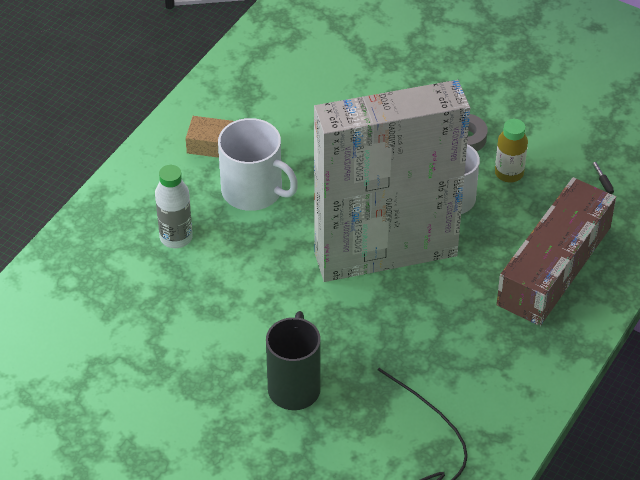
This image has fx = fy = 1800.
From this vantage point, how far off is the mug seen at <293, 362> (meters)?
=> 2.26 metres.
Not the pixel distance, the real one: how far is the box seen at <555, 251> from the bottle seen at <173, 208> (meters)?
=> 0.52 metres.
Is the box seen at <555, 251> in excess of 4 metres from the lens? True or false?
=> False.
Judging from the image, how far is the spot at <471, 468> from the mug seen at <293, 362> (meters)?
=> 0.26 metres.
If you measured straight from the spot at <550, 219> to the spot at <318, 350> with a ruler, what would you get (meters)?
=> 0.40 metres.
Estimate the camera's range to the spot at <318, 350>. Give it in meters.
=> 2.27 metres.
